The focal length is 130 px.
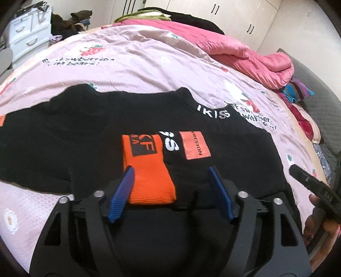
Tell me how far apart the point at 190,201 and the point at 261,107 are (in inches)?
19.63

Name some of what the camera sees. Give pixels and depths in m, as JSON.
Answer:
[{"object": "black sweater", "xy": [89, 136], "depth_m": 0.138}, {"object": "orange cuff", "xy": [149, 170], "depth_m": 0.142}]

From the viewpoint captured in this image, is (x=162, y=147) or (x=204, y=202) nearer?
(x=204, y=202)

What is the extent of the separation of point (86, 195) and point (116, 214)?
2.23 inches

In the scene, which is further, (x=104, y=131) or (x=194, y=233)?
(x=104, y=131)

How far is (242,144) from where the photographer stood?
232mm

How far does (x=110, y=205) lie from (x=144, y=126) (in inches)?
4.85

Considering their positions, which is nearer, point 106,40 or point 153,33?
point 106,40

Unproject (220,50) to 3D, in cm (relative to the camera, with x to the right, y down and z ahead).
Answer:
(29.6, -51.0, 62.6)

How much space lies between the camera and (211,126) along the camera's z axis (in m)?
0.237

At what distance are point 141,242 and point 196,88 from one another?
1.086 feet

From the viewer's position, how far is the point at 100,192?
0.235 ft

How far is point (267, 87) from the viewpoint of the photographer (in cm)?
86.6

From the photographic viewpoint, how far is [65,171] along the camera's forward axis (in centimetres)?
10.5

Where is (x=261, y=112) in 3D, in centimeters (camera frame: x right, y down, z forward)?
(33.2, -8.6, 39.2)

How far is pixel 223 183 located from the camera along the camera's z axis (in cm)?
8.5

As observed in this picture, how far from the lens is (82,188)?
0.325ft

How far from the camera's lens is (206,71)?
0.430 m
